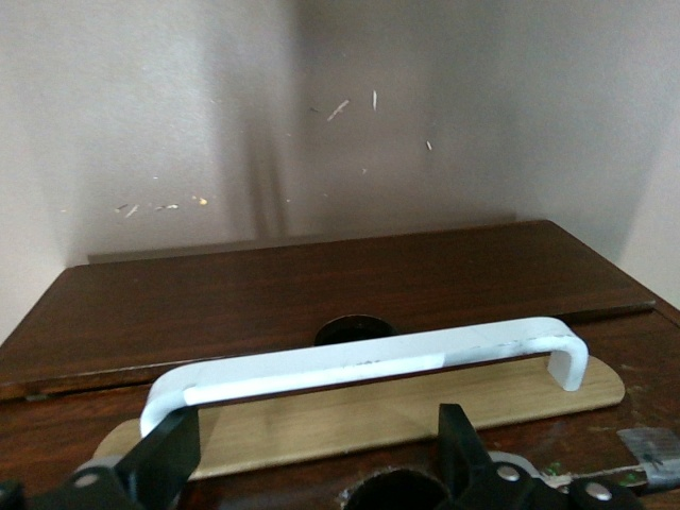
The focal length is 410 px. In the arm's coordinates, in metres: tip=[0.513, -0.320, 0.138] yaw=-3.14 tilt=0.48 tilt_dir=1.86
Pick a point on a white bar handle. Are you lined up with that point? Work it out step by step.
White bar handle: at (312, 367)
Spot straight below the gripper: (296, 244)
Gap right in the image ≈ -0.001 m
Gap up in the image ≈ 0.037 m, after correcting for the viewing angle (in raw pixels, the point is below the landing spot)
Image right, in the arm's axes = (cos(yaw), sin(yaw)) = (cos(-3.14), sin(-3.14)) = (-1.000, -0.002)
Image up, in the arm's axes = (-sin(yaw), cos(yaw)) = (0.002, -1.000)
Move = gap right * image right + gap up * image up = -0.001 * (-1.000, -0.002) + 0.037 * (0.002, -1.000) = (0.001, -0.037) m
New position = tip + move = (0.513, -0.320) + (0.001, -0.037) = (0.514, -0.357) m
Length of the move = sqrt(0.001^2 + (-0.037)^2) = 0.037 m
Lined up (within 0.02 m)? 0.037 >= 0.02, so no
